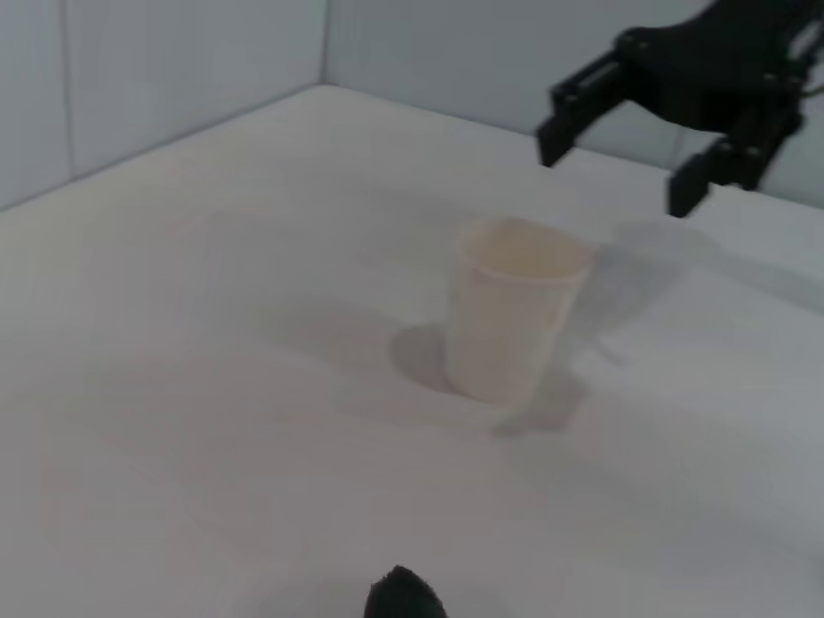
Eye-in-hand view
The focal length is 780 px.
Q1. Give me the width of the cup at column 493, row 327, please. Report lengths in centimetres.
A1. roughly 5.8 cm

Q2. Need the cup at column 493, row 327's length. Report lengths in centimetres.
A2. I'd guess 9.9 cm.

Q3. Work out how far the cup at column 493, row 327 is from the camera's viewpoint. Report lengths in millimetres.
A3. I'd say 387 mm.

